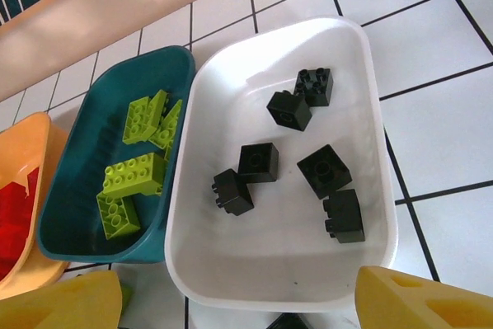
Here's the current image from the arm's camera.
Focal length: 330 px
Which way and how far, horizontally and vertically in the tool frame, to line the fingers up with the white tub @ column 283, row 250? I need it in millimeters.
Go 43 millimeters right and 112 millimeters down.
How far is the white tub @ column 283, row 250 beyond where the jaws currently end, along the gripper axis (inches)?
That'd be 5.7 inches.
